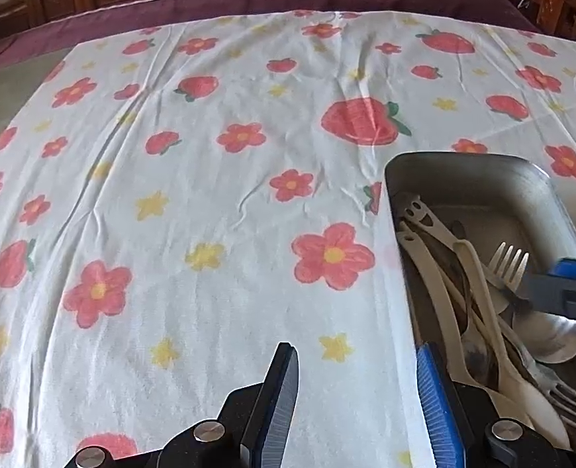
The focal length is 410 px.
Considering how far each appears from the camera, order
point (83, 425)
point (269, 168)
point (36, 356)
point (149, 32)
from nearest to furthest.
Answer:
point (83, 425), point (36, 356), point (269, 168), point (149, 32)

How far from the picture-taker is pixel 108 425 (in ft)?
0.693

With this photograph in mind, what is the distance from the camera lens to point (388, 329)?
0.239 m

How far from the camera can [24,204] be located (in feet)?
1.122

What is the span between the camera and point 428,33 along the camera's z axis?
0.513m

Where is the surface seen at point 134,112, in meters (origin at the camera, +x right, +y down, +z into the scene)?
(-0.173, -0.133, 0.417)

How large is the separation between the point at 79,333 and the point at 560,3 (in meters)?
1.134

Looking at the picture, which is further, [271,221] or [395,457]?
[271,221]

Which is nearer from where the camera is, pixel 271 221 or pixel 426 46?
pixel 271 221

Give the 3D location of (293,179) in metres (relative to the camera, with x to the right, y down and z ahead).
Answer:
(0.004, -0.044, 0.327)

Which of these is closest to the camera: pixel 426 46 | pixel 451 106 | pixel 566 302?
pixel 566 302

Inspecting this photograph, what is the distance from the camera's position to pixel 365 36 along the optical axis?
50.2cm

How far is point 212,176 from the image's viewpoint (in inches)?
13.27

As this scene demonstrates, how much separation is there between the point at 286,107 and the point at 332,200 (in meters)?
0.136

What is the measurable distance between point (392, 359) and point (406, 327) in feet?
0.146

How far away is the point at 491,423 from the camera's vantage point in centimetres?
6.9

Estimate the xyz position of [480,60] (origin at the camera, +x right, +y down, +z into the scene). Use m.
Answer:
(0.244, -0.235, 0.461)

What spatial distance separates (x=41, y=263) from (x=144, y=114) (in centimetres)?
19.7

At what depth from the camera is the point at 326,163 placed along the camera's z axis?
1.107 ft

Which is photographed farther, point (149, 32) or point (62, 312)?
point (149, 32)

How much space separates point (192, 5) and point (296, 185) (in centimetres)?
89.0

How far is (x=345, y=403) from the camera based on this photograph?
0.696ft

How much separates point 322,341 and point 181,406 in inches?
3.71
